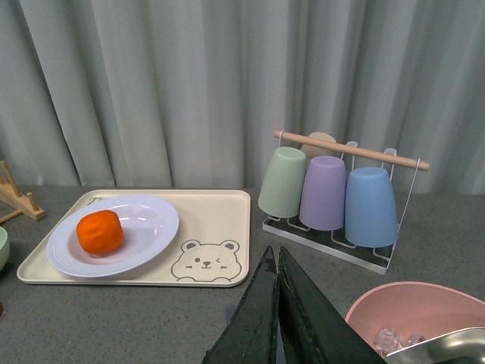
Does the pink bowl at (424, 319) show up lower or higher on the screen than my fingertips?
lower
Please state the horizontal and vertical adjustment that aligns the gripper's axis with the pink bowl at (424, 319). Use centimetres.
20.4 cm to the right, 24.0 cm down
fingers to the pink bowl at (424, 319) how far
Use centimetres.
approx. 34.8 cm
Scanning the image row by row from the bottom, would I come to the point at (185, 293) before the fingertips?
yes
